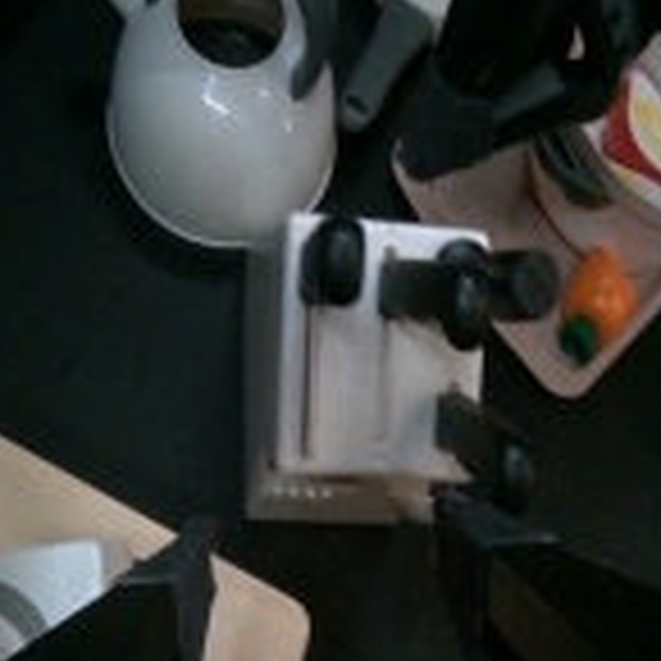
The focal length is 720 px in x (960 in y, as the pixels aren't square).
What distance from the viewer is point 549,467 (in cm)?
35.2

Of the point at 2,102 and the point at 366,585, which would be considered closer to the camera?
the point at 366,585

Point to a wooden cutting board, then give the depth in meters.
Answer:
[2, 485], 0.212 meters

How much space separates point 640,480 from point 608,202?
0.105 metres

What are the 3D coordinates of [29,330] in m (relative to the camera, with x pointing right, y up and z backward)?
(-0.141, 0.000, -0.332)

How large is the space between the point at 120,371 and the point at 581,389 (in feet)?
0.743

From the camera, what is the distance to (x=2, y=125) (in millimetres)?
373

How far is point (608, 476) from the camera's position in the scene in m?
0.356

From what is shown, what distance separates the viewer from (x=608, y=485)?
35.4 cm

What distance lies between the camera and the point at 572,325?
361 millimetres

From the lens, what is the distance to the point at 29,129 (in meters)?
0.374

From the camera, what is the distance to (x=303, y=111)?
0.343 m

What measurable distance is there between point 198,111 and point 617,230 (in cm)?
20.8

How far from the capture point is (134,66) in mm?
337

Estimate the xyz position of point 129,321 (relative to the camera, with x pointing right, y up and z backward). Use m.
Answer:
(-0.096, 0.003, -0.342)

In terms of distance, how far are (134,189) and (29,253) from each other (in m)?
0.056
